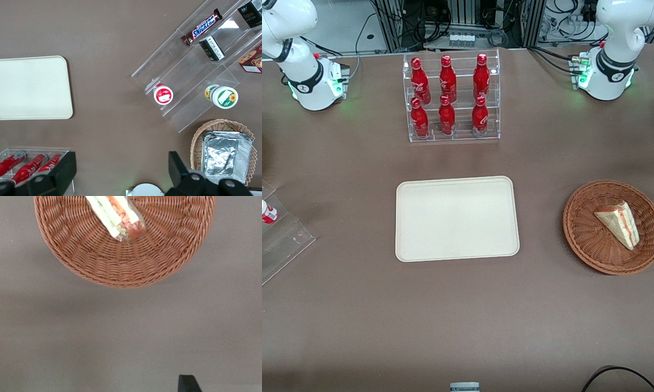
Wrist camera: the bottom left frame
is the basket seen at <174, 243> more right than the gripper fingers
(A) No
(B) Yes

(B)

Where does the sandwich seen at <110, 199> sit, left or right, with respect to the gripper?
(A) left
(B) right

(B)

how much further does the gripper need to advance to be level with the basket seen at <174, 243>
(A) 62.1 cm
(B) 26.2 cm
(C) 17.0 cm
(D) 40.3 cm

(D)

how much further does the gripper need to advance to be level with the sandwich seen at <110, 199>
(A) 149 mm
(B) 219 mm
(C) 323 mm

(C)

